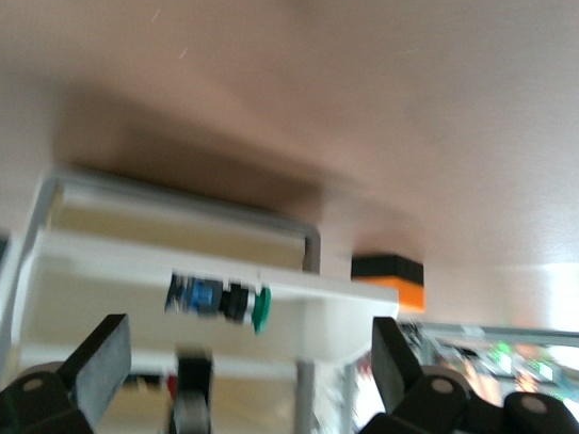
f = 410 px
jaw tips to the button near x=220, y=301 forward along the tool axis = 18.4cm
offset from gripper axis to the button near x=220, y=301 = left: 3.8cm / down: 5.5cm
